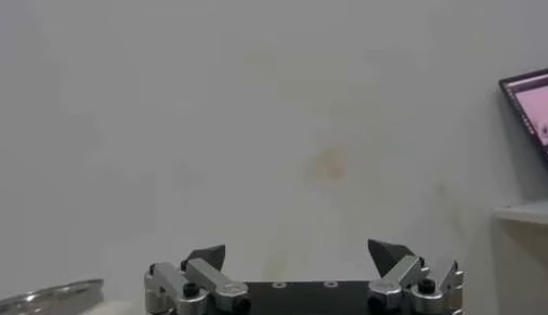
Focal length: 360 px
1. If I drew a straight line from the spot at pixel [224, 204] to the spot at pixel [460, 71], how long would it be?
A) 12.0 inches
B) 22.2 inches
B
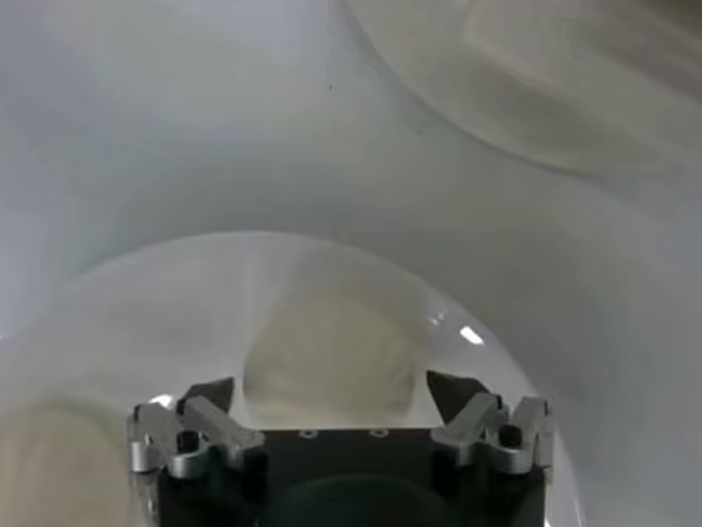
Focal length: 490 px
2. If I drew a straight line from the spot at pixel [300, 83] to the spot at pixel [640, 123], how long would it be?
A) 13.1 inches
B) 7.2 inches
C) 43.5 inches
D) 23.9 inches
B
